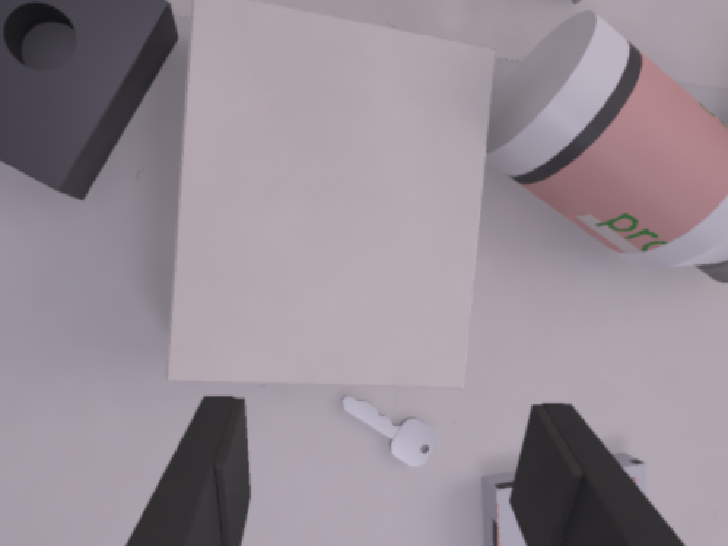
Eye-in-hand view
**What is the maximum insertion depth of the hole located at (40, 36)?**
roughly 13mm

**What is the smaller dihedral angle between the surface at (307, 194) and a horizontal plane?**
roughly 0 deg

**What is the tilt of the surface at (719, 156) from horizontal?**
roughly 6 deg

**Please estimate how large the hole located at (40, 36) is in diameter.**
roughly 20mm

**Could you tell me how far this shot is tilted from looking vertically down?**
roughly 16 deg

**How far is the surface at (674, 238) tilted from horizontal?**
roughly 54 deg

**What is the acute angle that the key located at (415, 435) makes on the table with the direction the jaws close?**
roughly 33 deg

